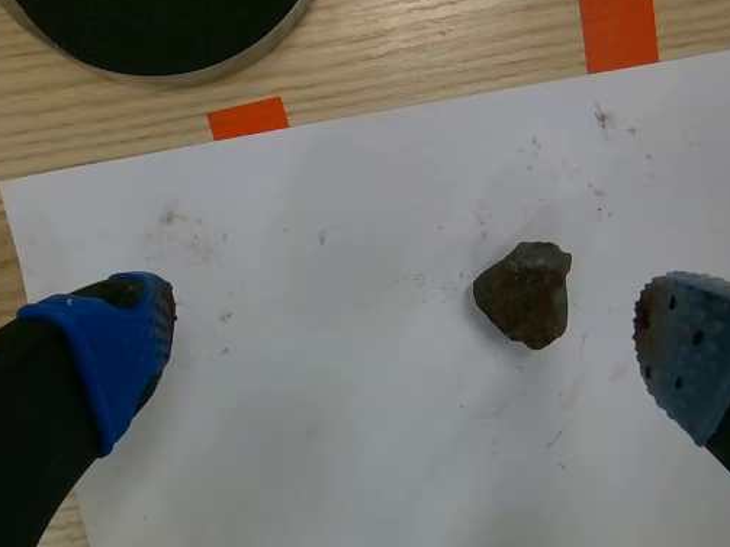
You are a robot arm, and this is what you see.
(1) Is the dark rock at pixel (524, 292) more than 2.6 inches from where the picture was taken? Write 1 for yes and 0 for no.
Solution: 1
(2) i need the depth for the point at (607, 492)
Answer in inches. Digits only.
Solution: 6.6
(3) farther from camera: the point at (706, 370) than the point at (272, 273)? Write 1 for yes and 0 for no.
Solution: 0
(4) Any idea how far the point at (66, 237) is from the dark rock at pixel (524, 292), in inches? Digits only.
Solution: 4.8
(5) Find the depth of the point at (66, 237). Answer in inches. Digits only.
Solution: 6.0
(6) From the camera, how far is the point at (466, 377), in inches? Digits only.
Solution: 6.4
